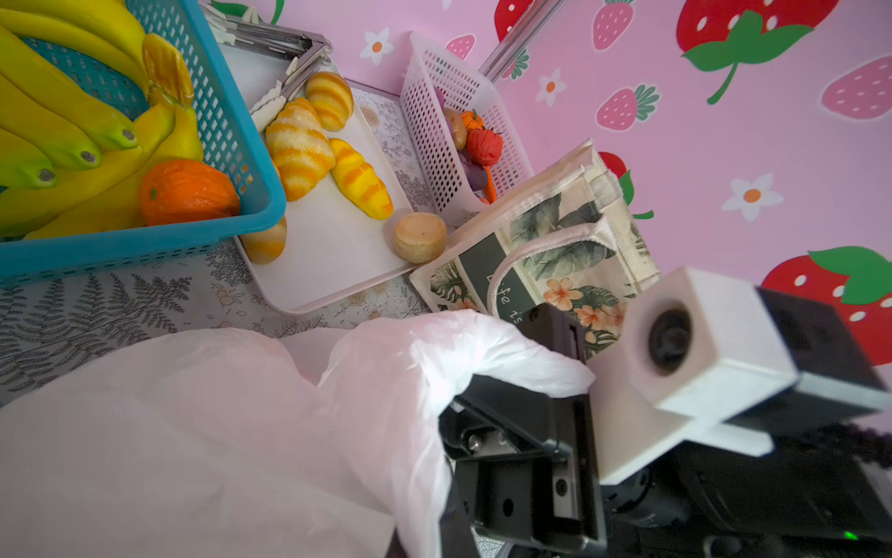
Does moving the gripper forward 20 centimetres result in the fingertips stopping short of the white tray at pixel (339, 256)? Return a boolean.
True

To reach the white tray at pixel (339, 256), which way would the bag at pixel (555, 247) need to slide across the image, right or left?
left

